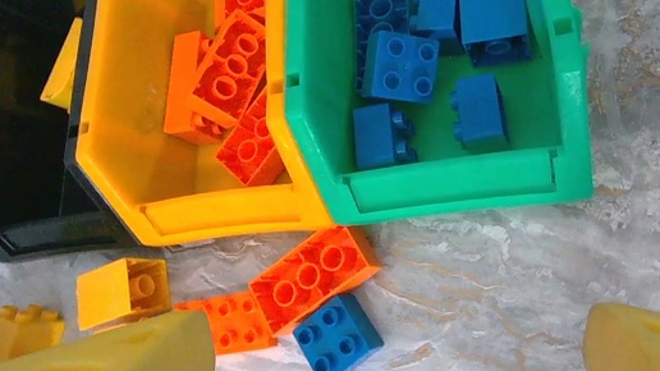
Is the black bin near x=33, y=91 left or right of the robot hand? left
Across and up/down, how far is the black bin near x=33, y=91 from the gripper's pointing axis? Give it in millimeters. 254 left, 44 down
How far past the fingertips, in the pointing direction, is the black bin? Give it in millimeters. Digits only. 263
